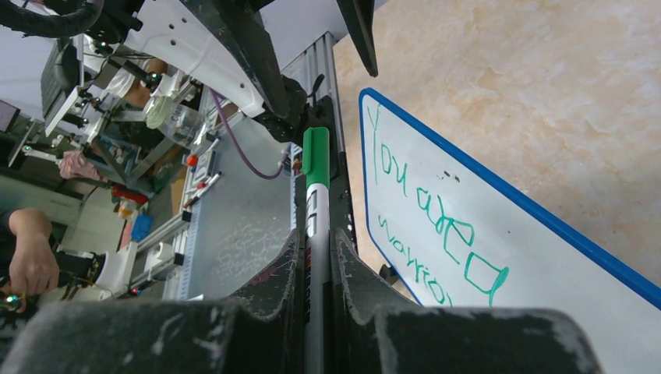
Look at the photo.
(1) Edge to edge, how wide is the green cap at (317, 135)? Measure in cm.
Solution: It measures about 1.3cm.
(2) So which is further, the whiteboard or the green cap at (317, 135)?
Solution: The whiteboard is the farther one.
